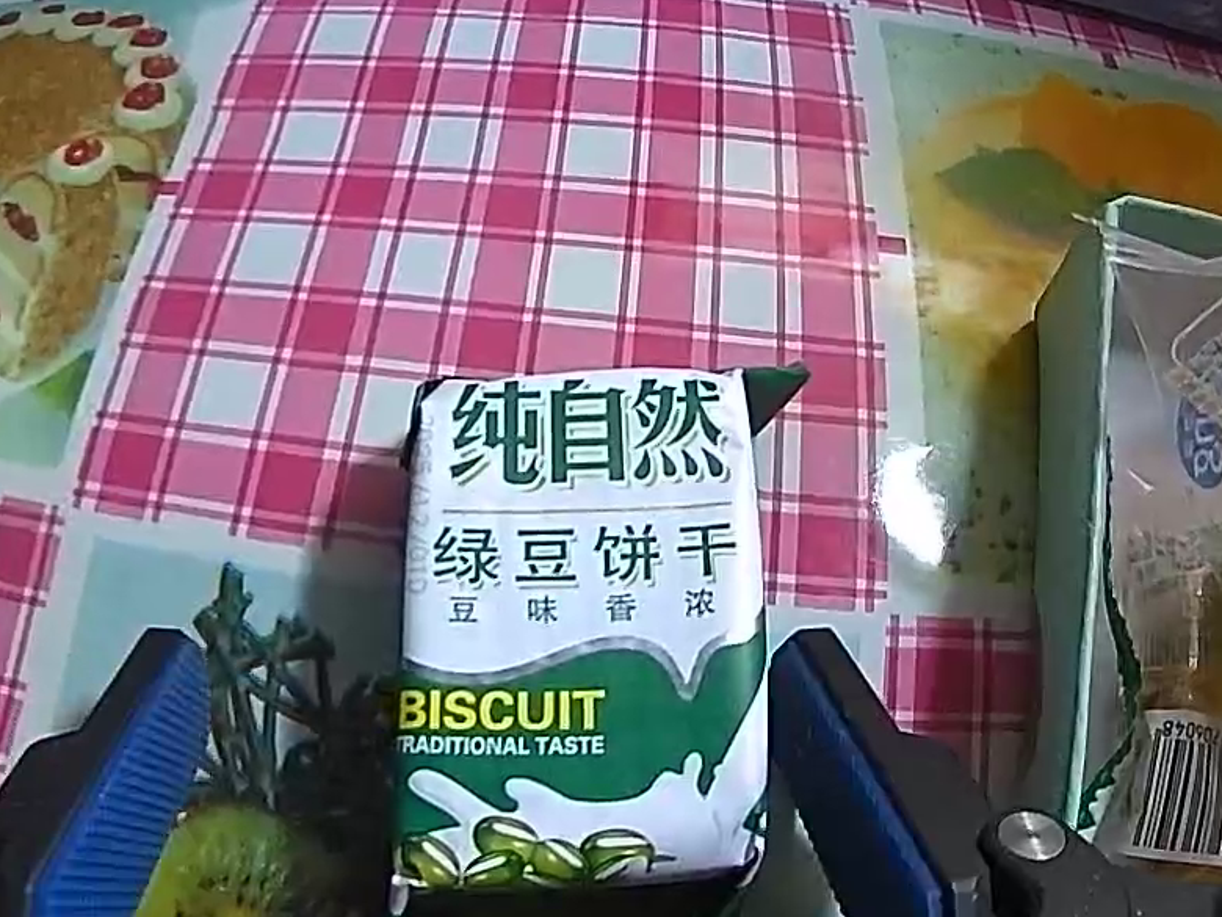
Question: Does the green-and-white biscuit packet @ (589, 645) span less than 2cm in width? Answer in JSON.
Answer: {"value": false}

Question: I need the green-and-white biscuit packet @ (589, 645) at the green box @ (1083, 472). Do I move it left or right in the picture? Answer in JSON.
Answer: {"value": "right"}

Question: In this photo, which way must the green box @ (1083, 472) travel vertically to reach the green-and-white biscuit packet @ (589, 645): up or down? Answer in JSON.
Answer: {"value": "down"}

